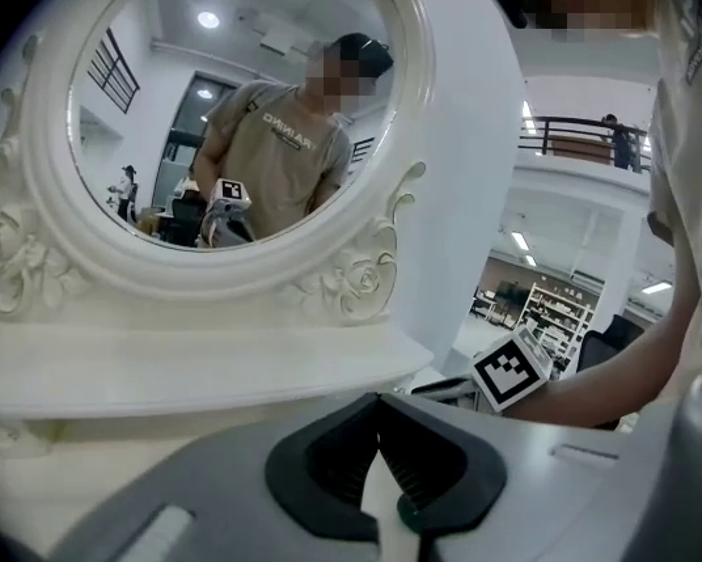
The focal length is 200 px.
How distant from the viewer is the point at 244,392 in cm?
16.3

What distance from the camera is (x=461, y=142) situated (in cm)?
37.3

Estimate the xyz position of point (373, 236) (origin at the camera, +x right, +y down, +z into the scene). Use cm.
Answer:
(3.7, -7.3, 31.9)

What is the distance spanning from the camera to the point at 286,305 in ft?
0.926

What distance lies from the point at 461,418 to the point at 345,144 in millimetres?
353

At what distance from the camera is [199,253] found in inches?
7.84

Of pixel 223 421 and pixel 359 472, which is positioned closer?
pixel 359 472

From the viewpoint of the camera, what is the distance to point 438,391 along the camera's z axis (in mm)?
232

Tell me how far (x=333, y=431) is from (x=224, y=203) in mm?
270

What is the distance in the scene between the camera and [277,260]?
24.0 centimetres

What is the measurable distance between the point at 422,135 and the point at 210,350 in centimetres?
45.4

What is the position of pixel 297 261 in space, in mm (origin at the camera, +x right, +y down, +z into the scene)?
(-69, -26, 256)

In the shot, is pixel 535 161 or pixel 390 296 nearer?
pixel 390 296

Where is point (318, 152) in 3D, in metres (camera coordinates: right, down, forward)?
(-0.051, -0.191, 0.271)

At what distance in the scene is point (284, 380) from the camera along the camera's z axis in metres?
0.194

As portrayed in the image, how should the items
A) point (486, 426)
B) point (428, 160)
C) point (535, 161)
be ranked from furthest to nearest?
point (535, 161)
point (428, 160)
point (486, 426)

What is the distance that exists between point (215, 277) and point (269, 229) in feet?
0.311

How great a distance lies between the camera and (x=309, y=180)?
10.92 inches

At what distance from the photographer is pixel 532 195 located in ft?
6.882

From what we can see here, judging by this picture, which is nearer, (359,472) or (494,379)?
(359,472)

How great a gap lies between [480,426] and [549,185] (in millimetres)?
3311

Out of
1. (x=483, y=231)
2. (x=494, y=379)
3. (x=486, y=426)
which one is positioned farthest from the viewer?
(x=483, y=231)

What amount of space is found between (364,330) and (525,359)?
10.62 inches
